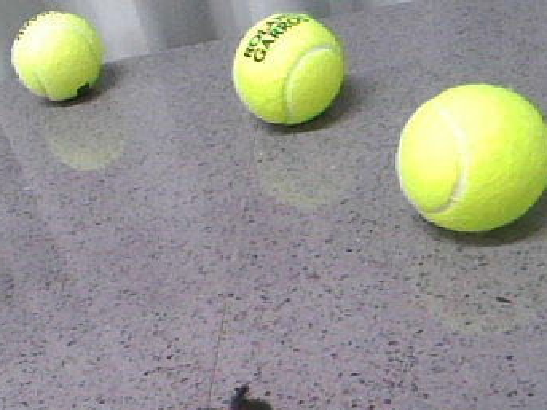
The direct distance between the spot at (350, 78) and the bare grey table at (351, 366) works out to 26.1 centimeters.
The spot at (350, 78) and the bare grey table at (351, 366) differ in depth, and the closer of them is the bare grey table at (351, 366).
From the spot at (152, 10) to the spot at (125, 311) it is 35.7 centimeters.
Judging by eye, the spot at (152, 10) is 66.0 centimeters from the camera.
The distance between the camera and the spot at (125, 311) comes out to 37.5 centimeters.
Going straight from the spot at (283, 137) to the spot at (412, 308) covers 17.9 centimeters.
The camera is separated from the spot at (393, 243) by 37.8 centimeters.
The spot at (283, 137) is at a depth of 48.6 centimeters.
